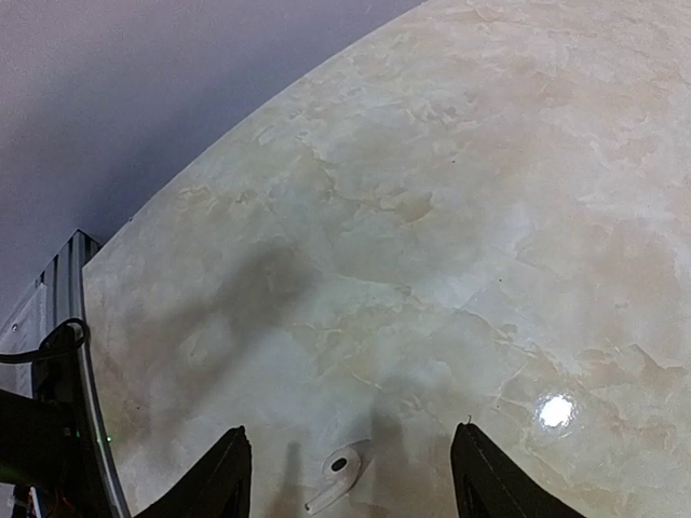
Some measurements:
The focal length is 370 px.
> What distance is the surface at (376, 298) from the camera at? Report lengths in cm.
16.9 cm
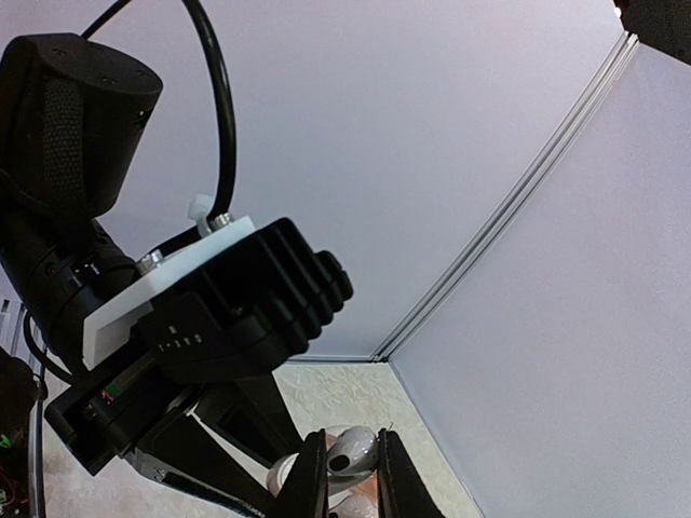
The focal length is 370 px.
> What distance is the surface at (498, 300) from the camera at? Report lengths in cm.
70.0 cm
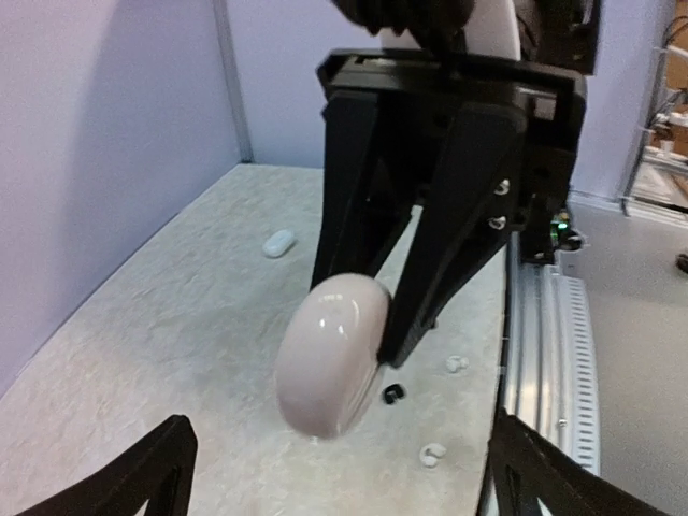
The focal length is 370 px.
> What distance is the surface at (510, 124) from the camera at? Report lengths in cm.
9.4 cm
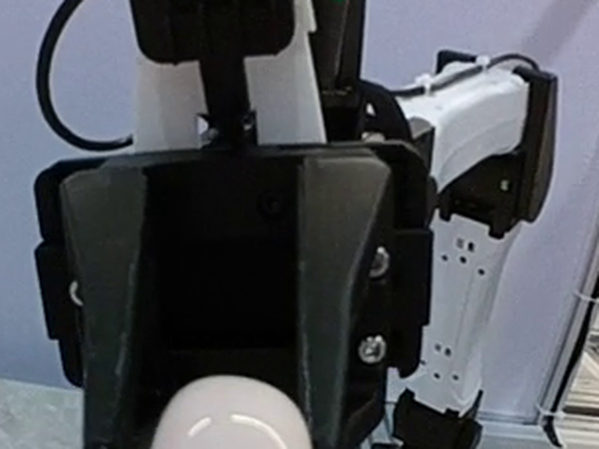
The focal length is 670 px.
> What distance is the surface at (542, 254) from the camera at? Report lengths in cm.
84.8 cm
